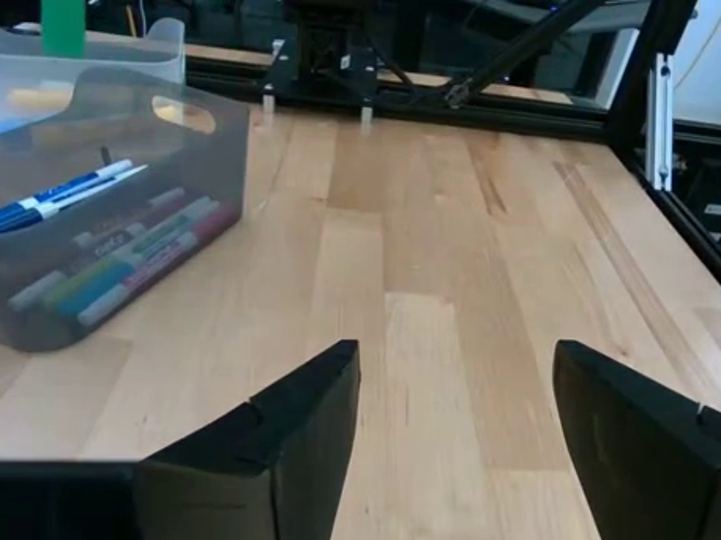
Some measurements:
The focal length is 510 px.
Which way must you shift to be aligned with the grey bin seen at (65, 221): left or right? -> left
